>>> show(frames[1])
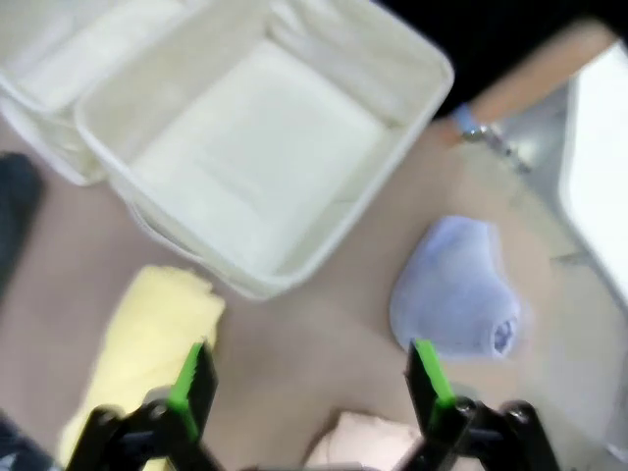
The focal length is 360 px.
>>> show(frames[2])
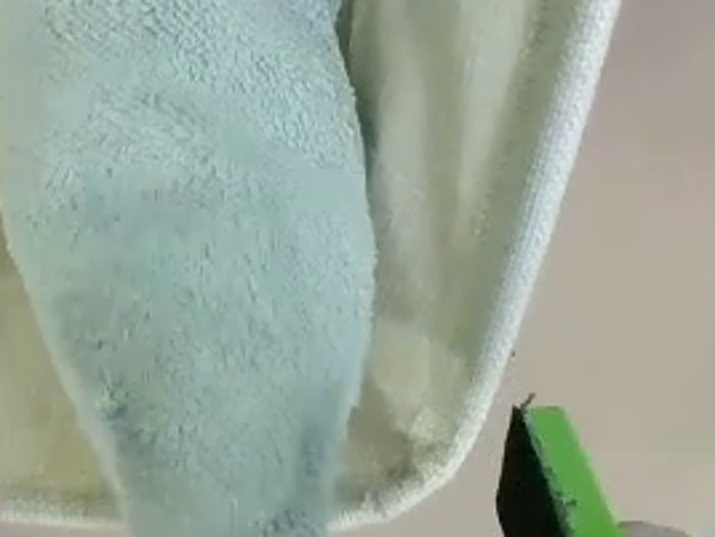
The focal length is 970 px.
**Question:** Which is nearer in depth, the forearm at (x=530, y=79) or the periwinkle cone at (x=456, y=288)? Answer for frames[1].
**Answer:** The periwinkle cone

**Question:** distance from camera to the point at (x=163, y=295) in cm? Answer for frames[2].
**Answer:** 14.9cm

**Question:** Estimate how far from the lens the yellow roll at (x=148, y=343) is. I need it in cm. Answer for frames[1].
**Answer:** 25.9cm

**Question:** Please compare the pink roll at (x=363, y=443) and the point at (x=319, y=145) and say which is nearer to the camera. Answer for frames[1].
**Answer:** The pink roll at (x=363, y=443)

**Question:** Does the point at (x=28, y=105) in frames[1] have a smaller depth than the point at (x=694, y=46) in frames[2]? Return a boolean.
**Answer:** True

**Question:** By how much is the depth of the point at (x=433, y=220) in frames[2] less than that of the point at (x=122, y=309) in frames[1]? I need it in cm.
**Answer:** 6.3cm

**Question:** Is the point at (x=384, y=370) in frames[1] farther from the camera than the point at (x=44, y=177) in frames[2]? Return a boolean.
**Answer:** True

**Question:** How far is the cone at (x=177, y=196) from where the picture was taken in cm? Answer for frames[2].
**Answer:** 15.3cm

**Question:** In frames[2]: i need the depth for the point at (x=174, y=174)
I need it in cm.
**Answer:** 15.4cm

